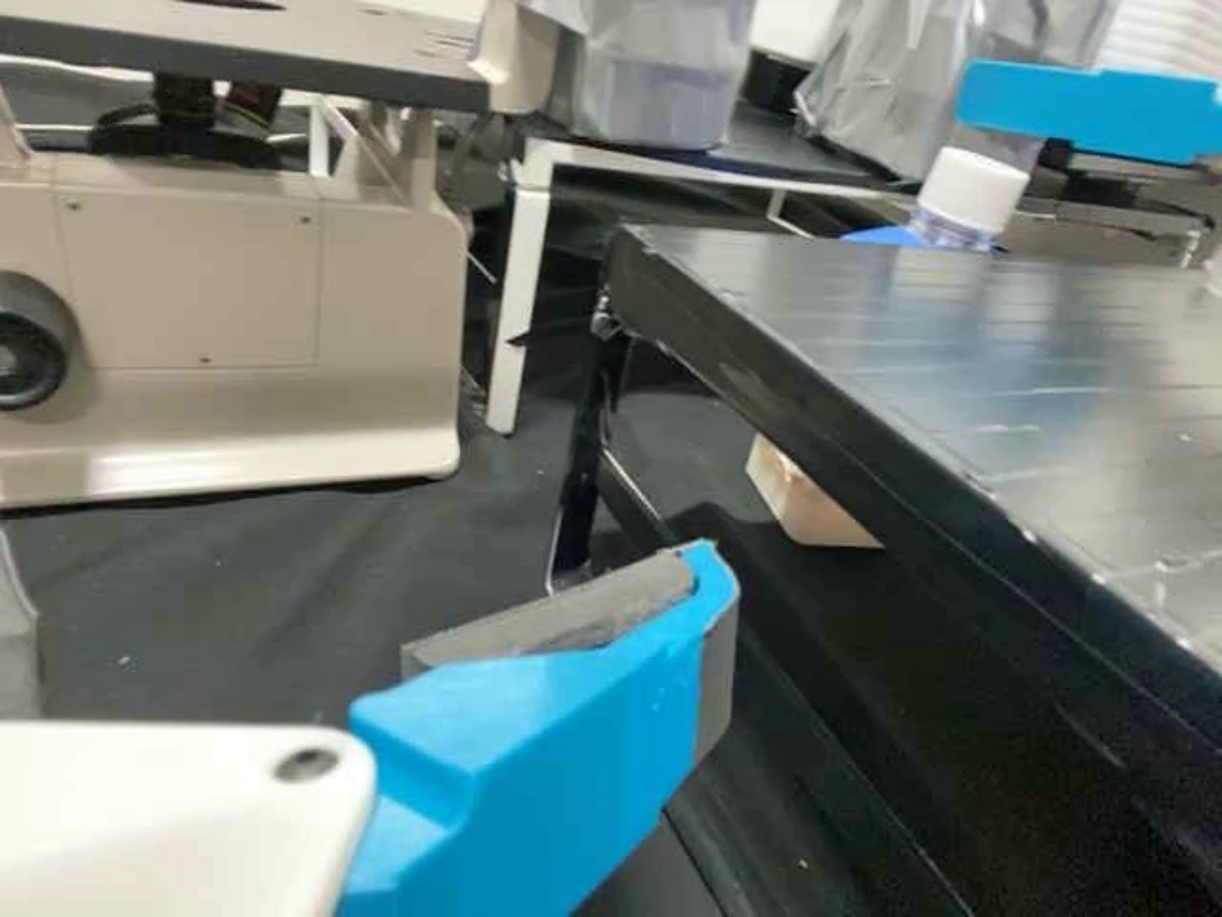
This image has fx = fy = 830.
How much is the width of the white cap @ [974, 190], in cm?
3.9
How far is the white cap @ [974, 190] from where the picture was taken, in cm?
35.9
